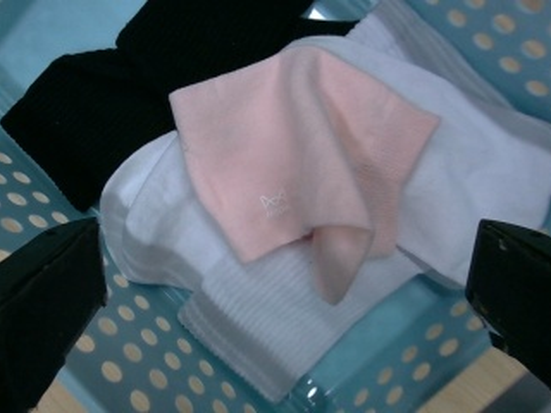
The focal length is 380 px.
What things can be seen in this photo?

Pink, white and black sock-like fabric items, a blue basket with holes, and two dark gripper jaws are in view.

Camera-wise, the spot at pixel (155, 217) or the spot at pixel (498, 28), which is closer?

spot at pixel (498, 28)

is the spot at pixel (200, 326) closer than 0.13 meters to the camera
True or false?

False.

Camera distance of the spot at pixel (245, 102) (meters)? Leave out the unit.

0.163

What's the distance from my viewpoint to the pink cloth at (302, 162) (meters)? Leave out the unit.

0.144

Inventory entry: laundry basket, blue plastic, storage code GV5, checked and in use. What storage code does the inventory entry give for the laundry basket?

Storage code GV5

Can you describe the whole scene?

A blue plastic basket with round holes holds several soft fabric items that look like socks. A pink one lies on top of white ones, with black ribbed fabric at the upper left. Two dark gripper jaws show at the left and right edges.

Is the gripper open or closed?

The gripper is open, with its two dark jaws spread apart.

